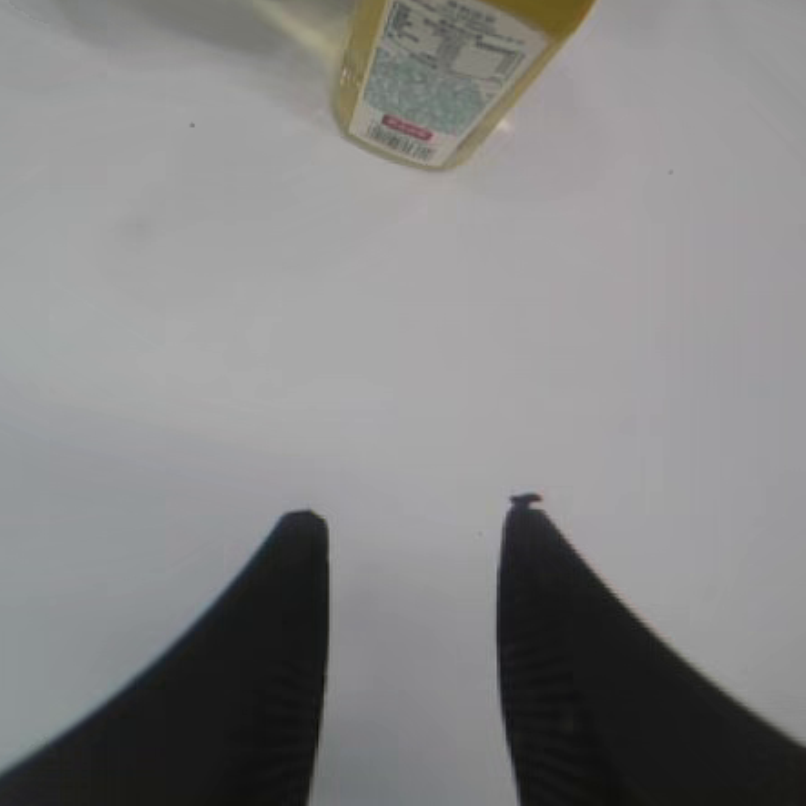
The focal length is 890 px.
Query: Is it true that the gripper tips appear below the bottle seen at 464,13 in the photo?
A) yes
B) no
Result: A
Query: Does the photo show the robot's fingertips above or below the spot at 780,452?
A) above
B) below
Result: B
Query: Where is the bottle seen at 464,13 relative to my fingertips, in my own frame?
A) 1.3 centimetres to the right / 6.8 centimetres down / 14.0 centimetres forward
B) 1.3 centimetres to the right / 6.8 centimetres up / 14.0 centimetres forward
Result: B
